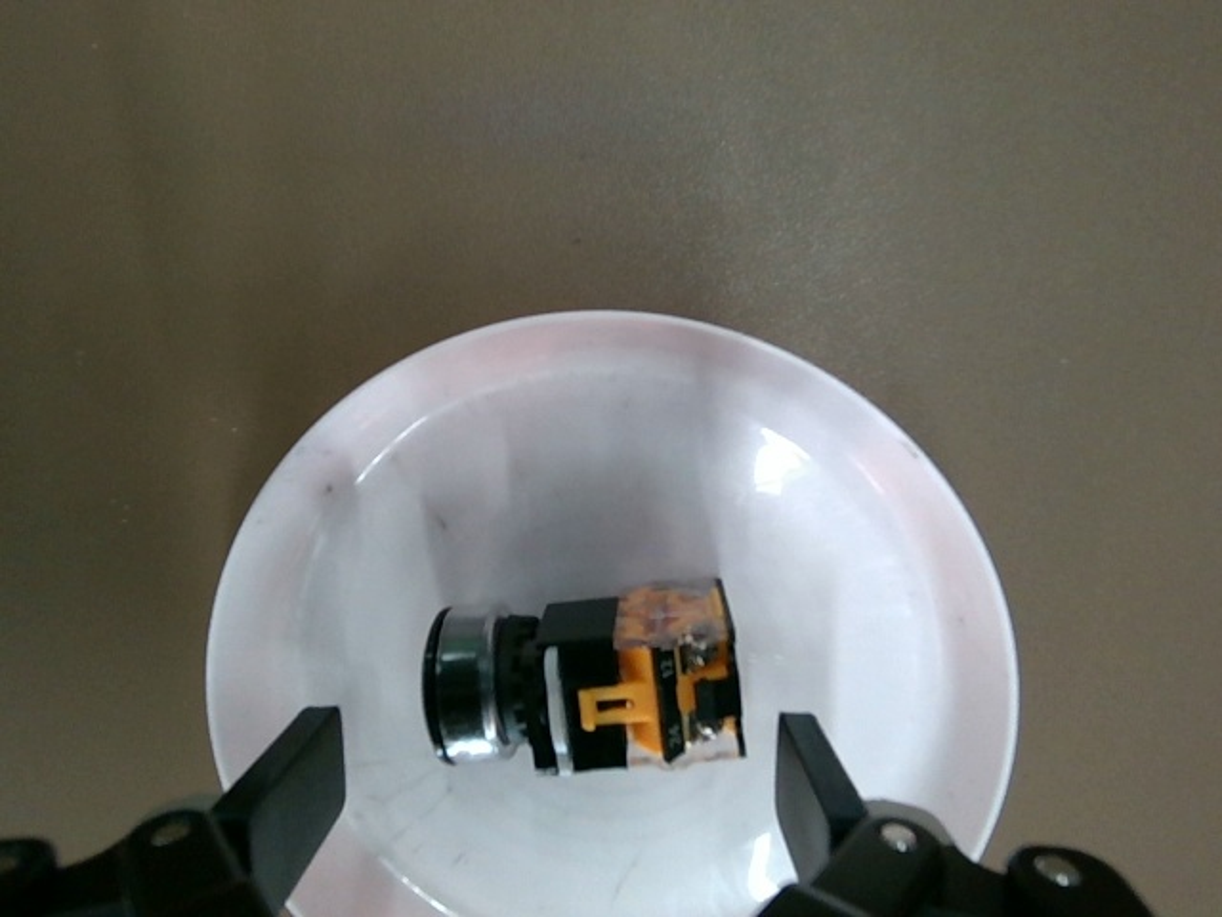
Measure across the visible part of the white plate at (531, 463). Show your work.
Physical span ≈ 18.0 cm
Edges: (214, 615), (1007, 615)
Apparent span = 1007 − 214 = 793 px
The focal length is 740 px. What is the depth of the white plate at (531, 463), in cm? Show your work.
Depth = focal length × physical span ÷ apparent span = 740 × 18.0 ÷ 793 = 16.8 cm
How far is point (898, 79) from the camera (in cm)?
16.1
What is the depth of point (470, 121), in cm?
16.6
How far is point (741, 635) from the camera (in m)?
0.18
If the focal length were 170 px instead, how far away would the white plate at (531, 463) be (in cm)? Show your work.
Depth = focal length × physical span ÷ apparent span = 170 × 18.0 ÷ 793 = 3.9 cm
